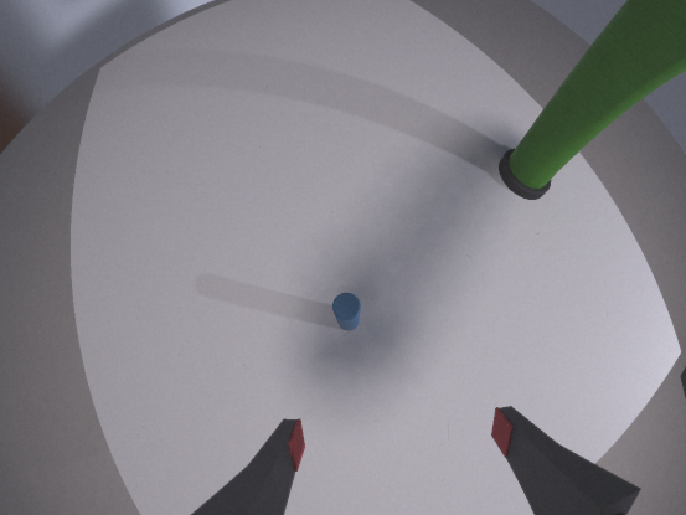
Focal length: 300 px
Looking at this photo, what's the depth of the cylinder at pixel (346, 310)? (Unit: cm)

26.2 cm

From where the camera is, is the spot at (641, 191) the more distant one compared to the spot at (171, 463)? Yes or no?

Yes

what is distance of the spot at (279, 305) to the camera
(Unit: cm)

35.2 cm

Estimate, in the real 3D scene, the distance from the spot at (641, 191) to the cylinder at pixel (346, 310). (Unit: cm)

275.1 cm

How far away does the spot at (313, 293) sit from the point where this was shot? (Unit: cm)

35.6 cm

